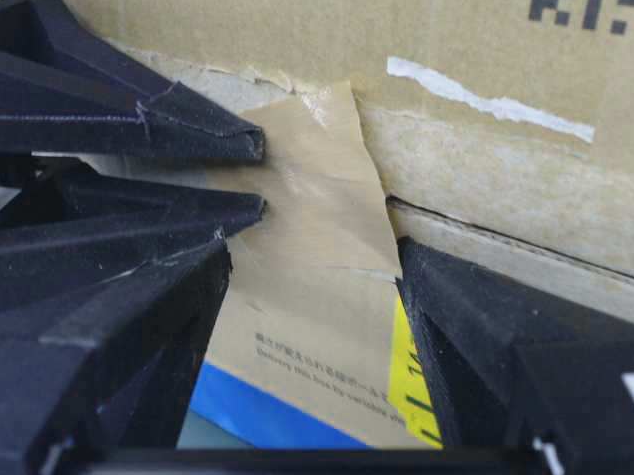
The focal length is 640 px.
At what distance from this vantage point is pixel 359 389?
20.5cm

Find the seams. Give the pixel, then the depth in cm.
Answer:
(498, 237), 14.9 cm

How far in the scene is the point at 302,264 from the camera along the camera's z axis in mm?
185

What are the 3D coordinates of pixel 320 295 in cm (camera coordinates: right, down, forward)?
(0.1, 1.7, 19.1)

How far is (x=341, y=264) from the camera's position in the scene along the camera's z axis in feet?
0.582

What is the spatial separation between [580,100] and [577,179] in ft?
0.056

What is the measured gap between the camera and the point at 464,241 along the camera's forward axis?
6.03 inches

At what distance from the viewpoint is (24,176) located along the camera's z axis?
0.170 m

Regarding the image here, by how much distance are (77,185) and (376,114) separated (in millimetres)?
83

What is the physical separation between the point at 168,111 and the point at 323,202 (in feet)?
0.150

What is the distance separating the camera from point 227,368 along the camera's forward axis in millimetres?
241

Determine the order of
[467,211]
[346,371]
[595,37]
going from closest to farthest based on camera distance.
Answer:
[595,37], [467,211], [346,371]

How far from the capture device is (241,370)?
23.7 cm

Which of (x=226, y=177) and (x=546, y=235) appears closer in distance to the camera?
(x=546, y=235)

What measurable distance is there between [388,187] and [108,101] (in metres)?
0.069

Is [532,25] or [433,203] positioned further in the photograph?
[433,203]

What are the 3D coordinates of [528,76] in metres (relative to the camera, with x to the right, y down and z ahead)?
(0.043, -0.032, 0.128)

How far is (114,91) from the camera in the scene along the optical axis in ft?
0.477
